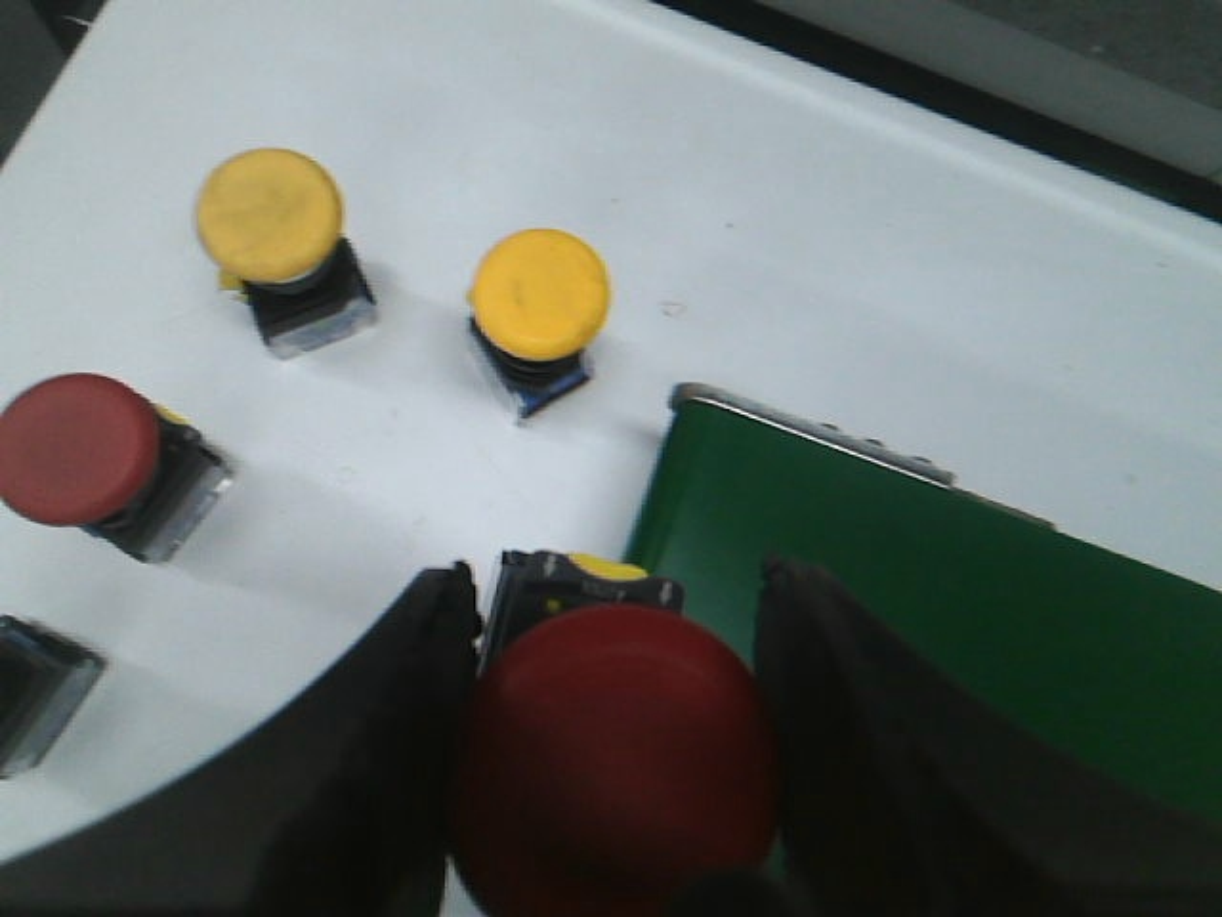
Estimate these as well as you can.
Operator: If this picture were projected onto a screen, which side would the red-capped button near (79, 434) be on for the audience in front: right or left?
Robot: left
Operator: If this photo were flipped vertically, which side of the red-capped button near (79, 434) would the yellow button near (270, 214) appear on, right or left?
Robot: right
